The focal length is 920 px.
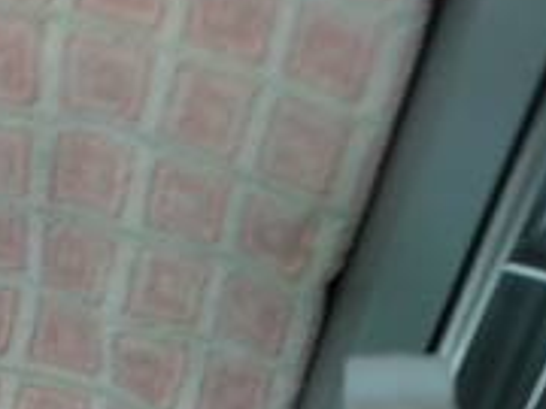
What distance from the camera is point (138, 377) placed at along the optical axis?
0.226m

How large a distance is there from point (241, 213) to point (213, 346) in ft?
0.118

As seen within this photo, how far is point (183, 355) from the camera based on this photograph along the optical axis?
223 millimetres

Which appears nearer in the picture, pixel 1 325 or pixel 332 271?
pixel 332 271

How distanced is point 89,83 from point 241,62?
1.30 inches

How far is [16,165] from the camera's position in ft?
0.685

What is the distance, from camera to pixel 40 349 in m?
0.229

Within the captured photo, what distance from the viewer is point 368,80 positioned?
0.187m

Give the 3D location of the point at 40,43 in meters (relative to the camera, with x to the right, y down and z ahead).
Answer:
(-0.047, -0.033, 0.196)

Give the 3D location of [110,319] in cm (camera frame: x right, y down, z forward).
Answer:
(-3.9, 2.8, 22.2)

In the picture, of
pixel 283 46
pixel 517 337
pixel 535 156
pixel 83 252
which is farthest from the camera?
pixel 517 337

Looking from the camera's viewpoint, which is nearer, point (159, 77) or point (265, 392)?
point (159, 77)

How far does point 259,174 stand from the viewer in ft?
0.663

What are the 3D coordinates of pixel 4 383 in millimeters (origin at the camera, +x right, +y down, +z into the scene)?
(-66, 44, 229)

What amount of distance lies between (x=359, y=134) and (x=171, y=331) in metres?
0.069

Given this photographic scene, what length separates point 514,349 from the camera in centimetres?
28.5

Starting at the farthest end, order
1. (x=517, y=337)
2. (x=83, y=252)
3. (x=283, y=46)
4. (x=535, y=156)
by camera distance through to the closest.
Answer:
(x=517, y=337)
(x=83, y=252)
(x=283, y=46)
(x=535, y=156)

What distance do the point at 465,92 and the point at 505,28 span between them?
0.013 metres

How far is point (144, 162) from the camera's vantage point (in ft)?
0.678

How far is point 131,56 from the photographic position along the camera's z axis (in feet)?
0.642

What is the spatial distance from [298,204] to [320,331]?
0.036 meters

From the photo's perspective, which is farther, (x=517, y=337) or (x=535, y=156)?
(x=517, y=337)

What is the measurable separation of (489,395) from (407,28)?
0.153 m
